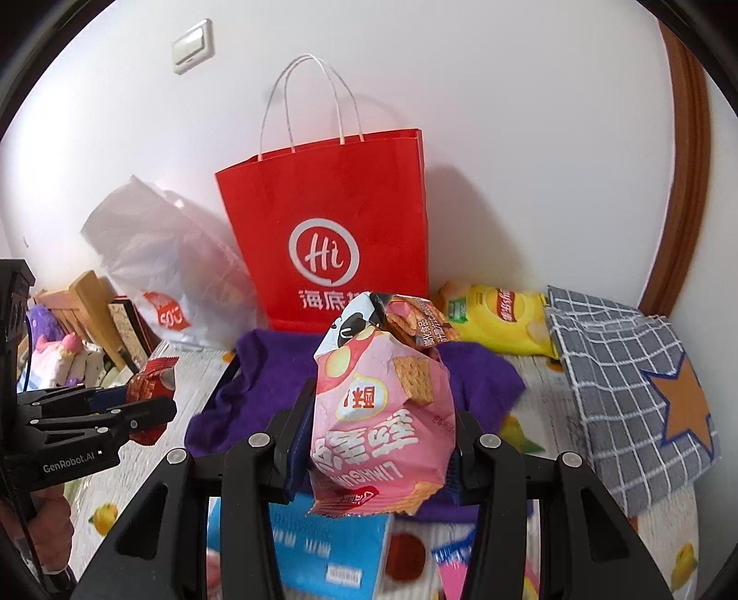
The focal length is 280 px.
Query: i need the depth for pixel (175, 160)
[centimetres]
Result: It's about 37 cm away.
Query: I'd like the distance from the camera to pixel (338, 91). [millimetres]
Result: Close to 292 mm.
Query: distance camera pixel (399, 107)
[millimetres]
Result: I'd say 298 mm.
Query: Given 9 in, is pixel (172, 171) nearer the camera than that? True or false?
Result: False
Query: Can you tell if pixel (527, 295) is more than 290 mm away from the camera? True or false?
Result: True
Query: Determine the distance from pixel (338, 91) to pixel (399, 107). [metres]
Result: Best guess: 0.09 m.
